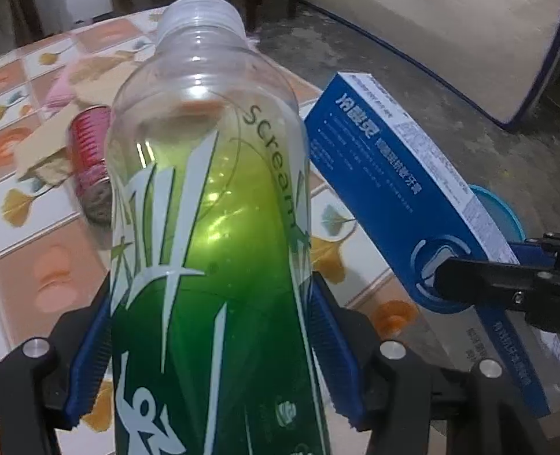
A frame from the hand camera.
**Which lies at the greater depth: the point at (4, 263) or the point at (99, 311)? Tell me briefly.**
The point at (4, 263) is deeper.

**From the camera, how far is the point at (366, 61) in cm? Tell me briefly.**
Its depth is about 135.9 cm.

**Is a red can visible?**
Yes

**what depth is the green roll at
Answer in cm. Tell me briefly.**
I don't see any green roll in this image.

